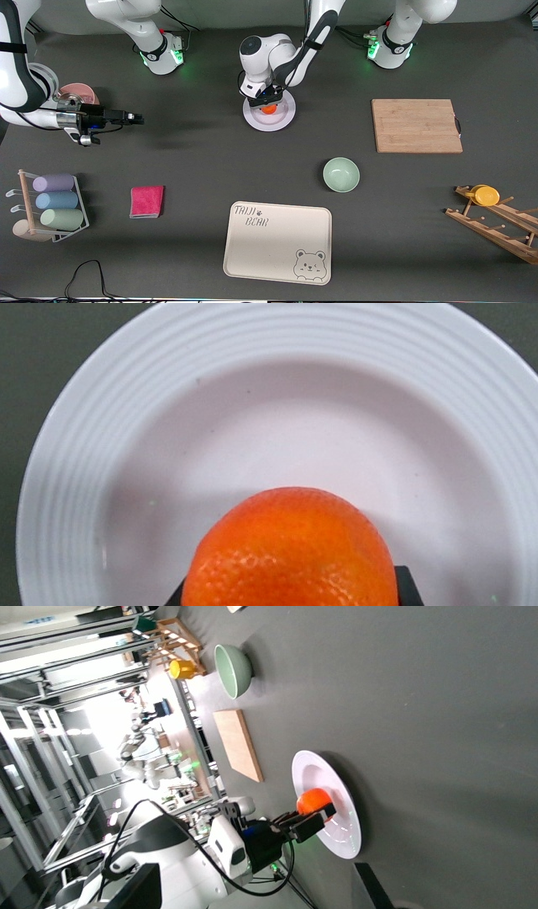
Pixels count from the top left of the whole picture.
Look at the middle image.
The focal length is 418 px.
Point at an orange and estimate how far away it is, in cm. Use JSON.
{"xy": [290, 590], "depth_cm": 11.0}
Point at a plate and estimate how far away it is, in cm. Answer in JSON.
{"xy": [109, 419], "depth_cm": 15.7}
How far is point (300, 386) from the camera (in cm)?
16.0
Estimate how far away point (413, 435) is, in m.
0.16
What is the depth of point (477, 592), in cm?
16.5
